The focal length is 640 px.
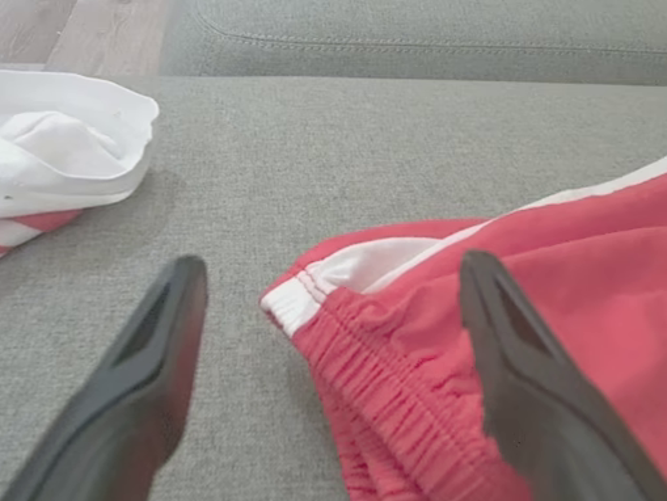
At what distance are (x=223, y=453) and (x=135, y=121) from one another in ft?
0.487

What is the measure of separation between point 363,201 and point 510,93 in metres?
0.169

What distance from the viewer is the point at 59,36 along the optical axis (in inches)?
49.01

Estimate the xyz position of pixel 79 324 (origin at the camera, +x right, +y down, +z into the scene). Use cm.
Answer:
(-8.6, 2.5, 21.8)

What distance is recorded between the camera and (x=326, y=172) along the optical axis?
0.296 m

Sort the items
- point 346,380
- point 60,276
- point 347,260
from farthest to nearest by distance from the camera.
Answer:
point 60,276, point 347,260, point 346,380

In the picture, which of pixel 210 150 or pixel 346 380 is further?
pixel 210 150

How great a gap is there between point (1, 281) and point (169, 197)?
0.074m

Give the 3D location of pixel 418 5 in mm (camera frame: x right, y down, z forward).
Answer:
(76, -218, 559)

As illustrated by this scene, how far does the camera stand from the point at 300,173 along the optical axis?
0.295m

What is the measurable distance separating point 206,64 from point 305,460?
0.427 m

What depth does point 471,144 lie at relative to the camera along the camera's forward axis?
32.9 centimetres

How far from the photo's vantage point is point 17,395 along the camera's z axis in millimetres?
197

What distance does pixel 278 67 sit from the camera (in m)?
0.527

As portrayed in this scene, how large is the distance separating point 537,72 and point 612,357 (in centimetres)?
43.8

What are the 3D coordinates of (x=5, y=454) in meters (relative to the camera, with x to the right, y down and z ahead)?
(-0.093, 0.058, 0.183)

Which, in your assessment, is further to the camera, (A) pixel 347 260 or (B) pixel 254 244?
(B) pixel 254 244

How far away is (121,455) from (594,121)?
35.1 cm

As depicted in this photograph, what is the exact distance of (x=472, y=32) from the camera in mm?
552

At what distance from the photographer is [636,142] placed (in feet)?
1.125

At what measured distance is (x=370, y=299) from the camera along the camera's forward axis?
0.178m

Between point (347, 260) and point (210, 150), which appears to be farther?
point (210, 150)

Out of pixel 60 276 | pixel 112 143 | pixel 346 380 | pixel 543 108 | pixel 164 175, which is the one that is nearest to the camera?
pixel 346 380
